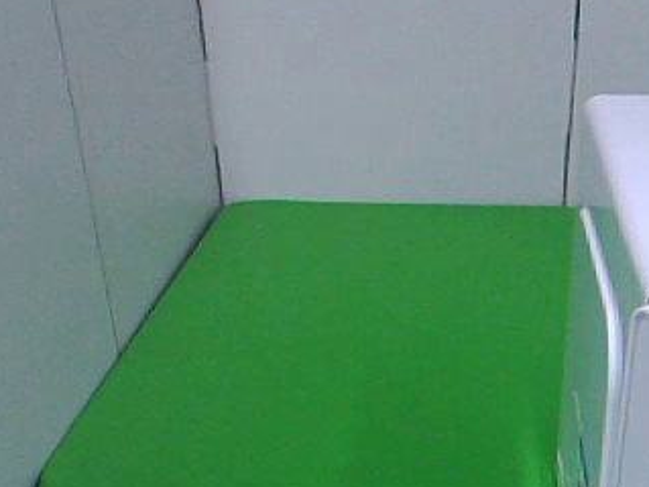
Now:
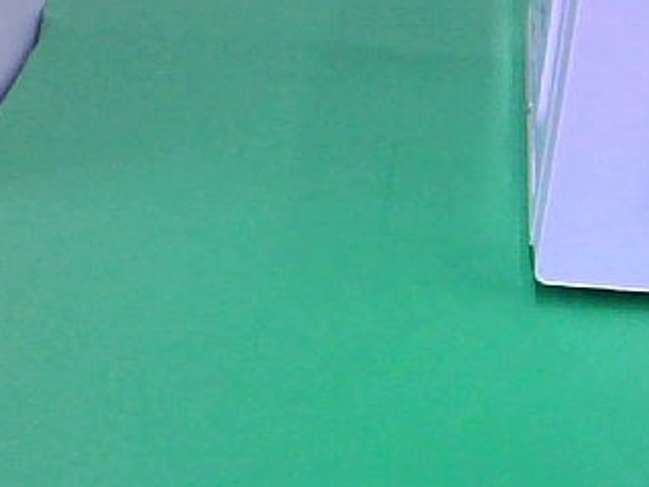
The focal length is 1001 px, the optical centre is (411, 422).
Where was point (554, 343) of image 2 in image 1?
out of view
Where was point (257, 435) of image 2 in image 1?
out of view
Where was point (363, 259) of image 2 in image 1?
out of view
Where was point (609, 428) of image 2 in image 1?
out of view
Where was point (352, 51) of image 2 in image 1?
out of view
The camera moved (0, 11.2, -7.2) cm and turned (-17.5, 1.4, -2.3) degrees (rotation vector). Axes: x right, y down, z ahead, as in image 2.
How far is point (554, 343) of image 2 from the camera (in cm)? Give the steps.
In image 1: out of view, so can't triangulate
Estimated depth: about 51.4 cm
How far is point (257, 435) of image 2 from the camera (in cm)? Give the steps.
In image 1: out of view, so can't triangulate
Estimated depth: about 47.3 cm
